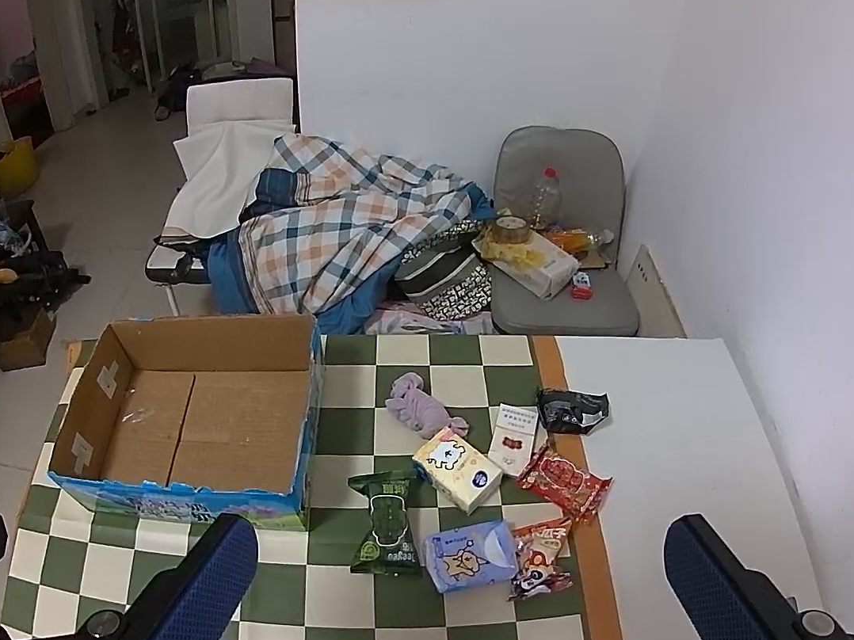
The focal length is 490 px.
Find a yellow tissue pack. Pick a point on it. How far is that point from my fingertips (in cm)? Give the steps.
Where the fingertips would meet: pixel (464, 512), depth ≈ 12.9 cm
Yellow tissue pack: pixel (459, 470), depth ≈ 57.2 cm
Ahead = object depth − fingertip depth = 57.2 − 12.9 = 44.3 cm
Right of the fingertips ≈ -0.3 cm
Down from the fingertips ≈ 7.2 cm
Distance = √(ahead² + right² + down²) = √(44.3² + (-0.3)² + 7.2²) = 44.9 cm
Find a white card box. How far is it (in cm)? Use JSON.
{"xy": [514, 448], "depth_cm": 63.8}
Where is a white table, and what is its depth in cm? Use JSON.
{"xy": [687, 474], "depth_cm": 64.4}
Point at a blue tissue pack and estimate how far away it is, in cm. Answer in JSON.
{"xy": [469, 557], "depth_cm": 52.4}
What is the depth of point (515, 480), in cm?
61.6
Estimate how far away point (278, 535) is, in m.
0.537
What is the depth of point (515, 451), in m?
0.635
